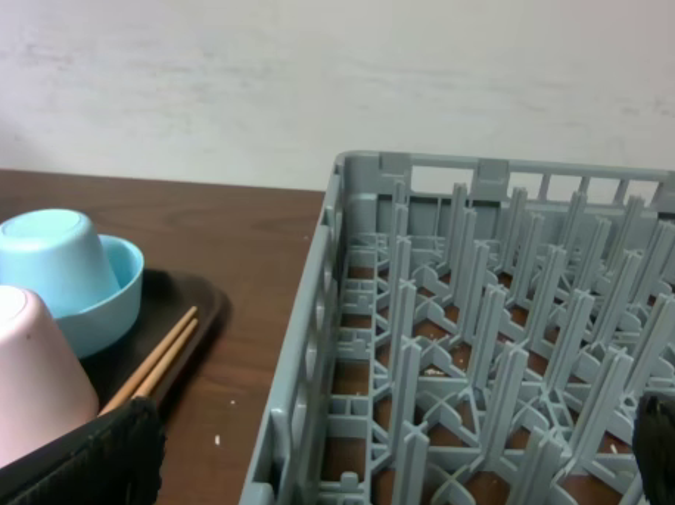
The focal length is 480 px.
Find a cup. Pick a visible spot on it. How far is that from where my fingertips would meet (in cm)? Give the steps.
Where the fingertips would meet: pixel (386, 438), depth ≈ 9.5 cm
Cup: pixel (49, 256), depth ≈ 29.2 cm
Forward = object depth - fingertip depth = 29.2 - 9.5 = 19.7 cm
Right of the fingertips ≈ -20.8 cm
Down from the fingertips ≈ -3.9 cm
Straight-line distance = sqrt(forward^2 + right^2 + down^2) = sqrt(19.7^2 + (-20.8)^2 + (-3.9)^2) = 28.9 cm
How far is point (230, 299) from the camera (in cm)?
39.7
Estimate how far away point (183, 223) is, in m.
0.505
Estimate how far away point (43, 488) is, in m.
0.065
